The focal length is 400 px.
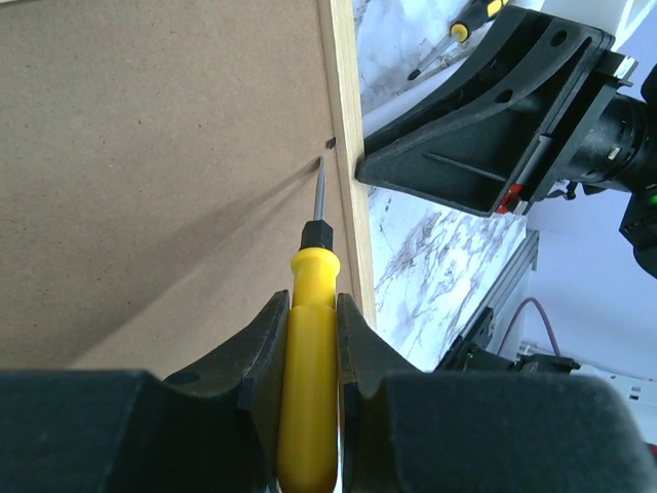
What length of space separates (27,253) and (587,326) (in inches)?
34.57

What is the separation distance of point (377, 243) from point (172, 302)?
204mm

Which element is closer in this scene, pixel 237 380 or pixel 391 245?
pixel 237 380

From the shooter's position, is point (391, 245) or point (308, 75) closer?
point (308, 75)

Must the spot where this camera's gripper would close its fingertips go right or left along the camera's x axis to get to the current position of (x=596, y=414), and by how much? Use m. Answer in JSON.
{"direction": "right", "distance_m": 0.028}

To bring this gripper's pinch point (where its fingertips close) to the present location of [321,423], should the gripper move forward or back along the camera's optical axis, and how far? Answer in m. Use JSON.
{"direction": "back", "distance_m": 0.051}

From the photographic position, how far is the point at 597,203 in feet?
2.061

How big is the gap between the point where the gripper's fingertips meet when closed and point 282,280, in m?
0.056

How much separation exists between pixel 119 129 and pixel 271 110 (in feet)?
0.212

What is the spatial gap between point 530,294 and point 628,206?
58.3 cm

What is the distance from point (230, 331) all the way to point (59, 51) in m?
0.121

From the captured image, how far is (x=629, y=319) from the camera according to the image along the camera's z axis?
702 mm

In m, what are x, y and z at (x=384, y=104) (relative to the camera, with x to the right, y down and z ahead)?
(0.038, -0.107, 0.292)

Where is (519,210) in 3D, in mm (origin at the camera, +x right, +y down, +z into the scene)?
(106, -24, 227)

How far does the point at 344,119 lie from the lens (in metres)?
0.202

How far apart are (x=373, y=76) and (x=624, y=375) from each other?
31.10 inches

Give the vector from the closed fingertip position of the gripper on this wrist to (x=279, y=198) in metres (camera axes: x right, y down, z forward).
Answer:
(-0.018, -0.043, 0.039)

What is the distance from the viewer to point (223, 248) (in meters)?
0.168

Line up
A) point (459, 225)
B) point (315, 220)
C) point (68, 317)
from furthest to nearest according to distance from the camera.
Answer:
point (459, 225) → point (315, 220) → point (68, 317)

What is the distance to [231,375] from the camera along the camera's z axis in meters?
0.076

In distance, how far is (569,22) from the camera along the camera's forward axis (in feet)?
0.598

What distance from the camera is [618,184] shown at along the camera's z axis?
0.257 m

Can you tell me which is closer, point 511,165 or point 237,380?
point 237,380

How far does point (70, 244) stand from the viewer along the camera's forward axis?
124 mm

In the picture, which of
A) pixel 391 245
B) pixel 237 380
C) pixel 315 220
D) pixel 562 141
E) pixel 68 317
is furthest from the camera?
pixel 391 245

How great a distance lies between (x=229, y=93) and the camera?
154 mm

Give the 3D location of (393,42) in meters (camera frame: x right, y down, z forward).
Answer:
(0.044, -0.149, 0.286)
